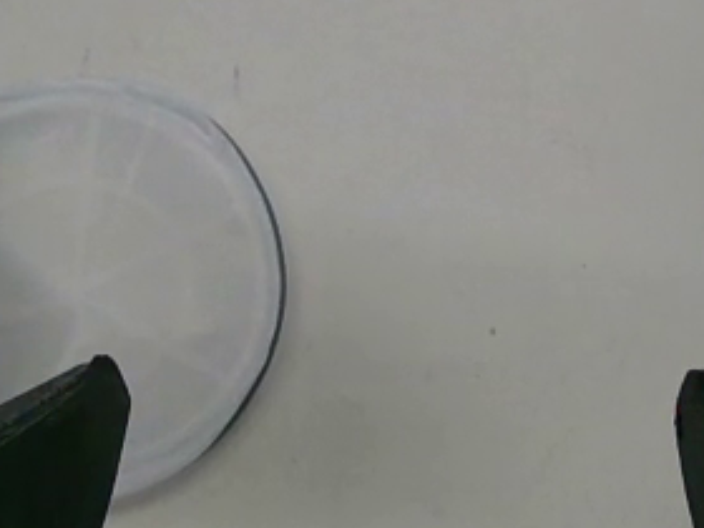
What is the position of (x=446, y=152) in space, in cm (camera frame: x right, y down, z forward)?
(4.6, -5.4, 47.2)

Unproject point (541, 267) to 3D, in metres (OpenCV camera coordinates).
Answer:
(0.092, 0.002, 0.470)

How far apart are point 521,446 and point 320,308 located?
11.0 centimetres

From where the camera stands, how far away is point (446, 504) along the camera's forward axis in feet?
1.372

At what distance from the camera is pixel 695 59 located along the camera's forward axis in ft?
1.788

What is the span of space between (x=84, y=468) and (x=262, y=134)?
31.7 cm

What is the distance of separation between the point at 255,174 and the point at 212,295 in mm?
58

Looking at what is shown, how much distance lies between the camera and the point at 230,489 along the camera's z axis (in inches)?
15.45

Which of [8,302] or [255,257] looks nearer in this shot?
[8,302]

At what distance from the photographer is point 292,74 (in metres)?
0.457

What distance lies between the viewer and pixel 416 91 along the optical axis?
0.477 m

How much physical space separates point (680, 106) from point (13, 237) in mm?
349

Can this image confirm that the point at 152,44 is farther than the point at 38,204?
Yes

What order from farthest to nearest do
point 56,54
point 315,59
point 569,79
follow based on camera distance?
point 569,79 → point 315,59 → point 56,54

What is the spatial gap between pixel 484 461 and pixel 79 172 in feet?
0.690

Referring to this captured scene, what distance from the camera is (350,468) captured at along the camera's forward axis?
41.0 centimetres

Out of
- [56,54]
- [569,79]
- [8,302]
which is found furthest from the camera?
[569,79]

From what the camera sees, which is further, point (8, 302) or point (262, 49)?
point (262, 49)

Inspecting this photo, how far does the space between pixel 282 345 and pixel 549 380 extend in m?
0.127

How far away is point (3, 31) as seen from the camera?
1.374 feet

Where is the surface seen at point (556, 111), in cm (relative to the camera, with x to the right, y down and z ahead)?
(10.6, -7.8, 50.1)

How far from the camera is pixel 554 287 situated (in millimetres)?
469

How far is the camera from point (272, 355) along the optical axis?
0.415m
